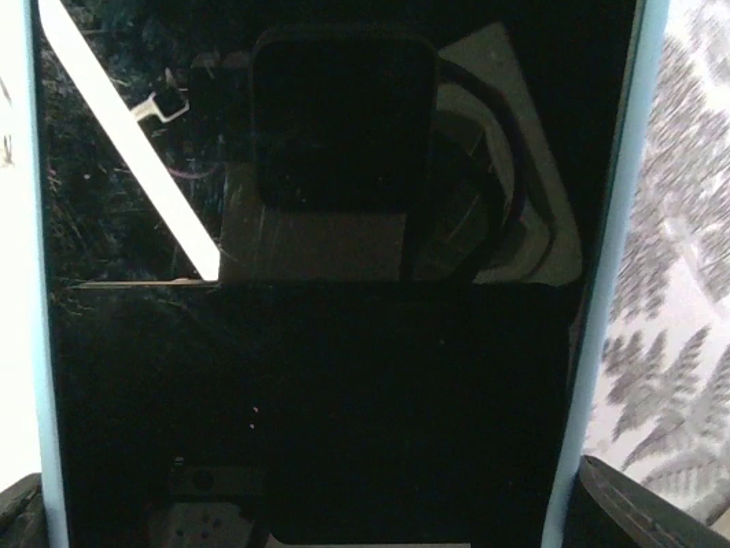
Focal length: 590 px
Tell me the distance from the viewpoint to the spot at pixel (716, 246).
10.2in

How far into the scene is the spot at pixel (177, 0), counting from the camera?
2.5in

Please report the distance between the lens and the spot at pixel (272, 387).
2.9in

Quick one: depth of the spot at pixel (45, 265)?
2.6in

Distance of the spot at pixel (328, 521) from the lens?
3.1in

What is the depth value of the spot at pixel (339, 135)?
2.7in

